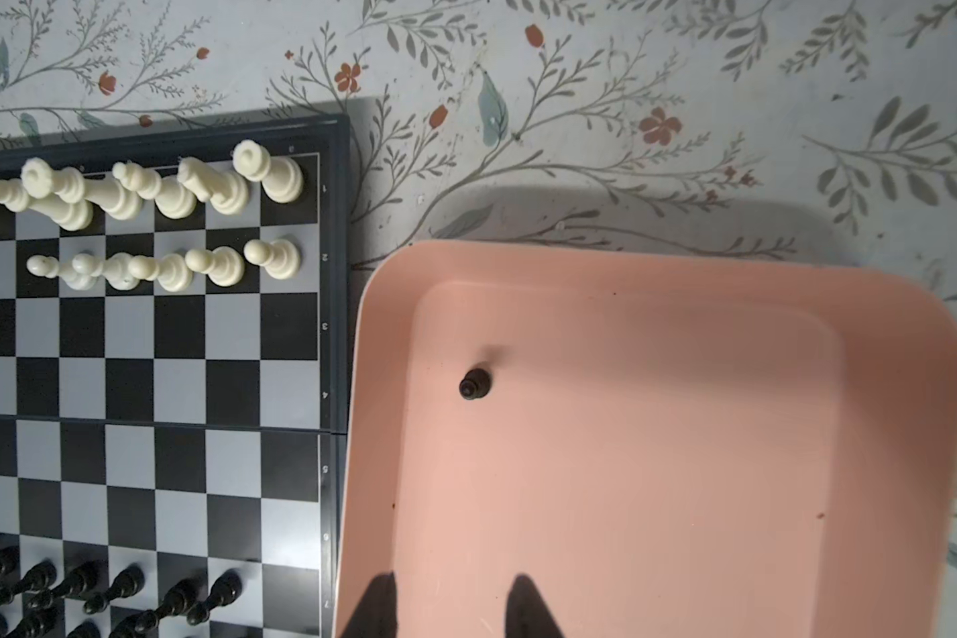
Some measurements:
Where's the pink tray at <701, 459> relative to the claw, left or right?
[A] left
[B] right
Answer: B
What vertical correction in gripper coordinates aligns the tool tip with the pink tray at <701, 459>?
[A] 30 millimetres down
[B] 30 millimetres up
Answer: A
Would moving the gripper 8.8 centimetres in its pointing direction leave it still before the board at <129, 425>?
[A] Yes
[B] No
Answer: A
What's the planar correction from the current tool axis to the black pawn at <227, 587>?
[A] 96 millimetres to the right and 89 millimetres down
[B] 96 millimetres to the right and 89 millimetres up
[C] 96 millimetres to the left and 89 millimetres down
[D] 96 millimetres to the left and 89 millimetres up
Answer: C
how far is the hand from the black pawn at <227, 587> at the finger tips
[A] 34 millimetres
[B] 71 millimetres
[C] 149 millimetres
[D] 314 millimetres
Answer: C
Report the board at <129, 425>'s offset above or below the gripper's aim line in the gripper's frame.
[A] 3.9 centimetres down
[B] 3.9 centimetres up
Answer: A
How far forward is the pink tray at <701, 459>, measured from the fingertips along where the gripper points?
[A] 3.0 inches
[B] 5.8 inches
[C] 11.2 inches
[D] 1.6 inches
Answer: A
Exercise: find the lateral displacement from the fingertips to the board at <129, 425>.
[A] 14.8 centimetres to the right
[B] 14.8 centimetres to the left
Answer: B
